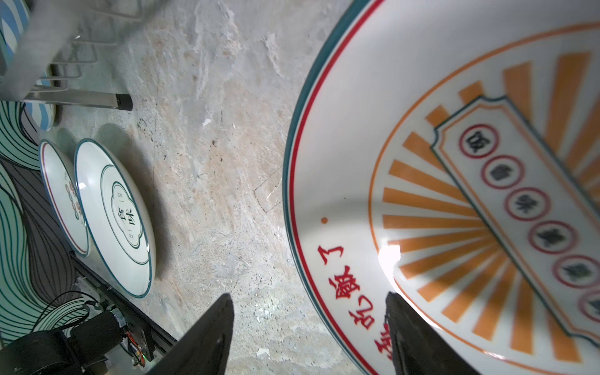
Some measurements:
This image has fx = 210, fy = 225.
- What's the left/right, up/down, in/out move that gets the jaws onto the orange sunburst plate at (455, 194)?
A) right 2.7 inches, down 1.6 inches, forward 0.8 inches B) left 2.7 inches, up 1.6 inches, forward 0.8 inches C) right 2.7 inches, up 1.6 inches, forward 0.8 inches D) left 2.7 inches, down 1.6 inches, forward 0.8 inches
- C) right 2.7 inches, up 1.6 inches, forward 0.8 inches
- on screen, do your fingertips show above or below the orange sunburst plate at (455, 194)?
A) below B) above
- A) below
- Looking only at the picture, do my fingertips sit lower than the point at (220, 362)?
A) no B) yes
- A) no
